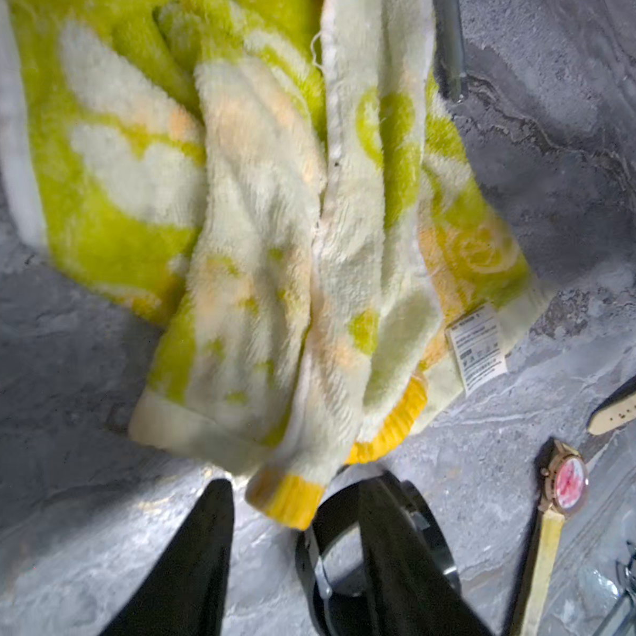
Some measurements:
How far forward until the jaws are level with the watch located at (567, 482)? Approximately 7.2 centimetres
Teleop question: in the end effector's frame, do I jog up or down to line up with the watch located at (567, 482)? Down
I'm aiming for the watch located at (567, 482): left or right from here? Right
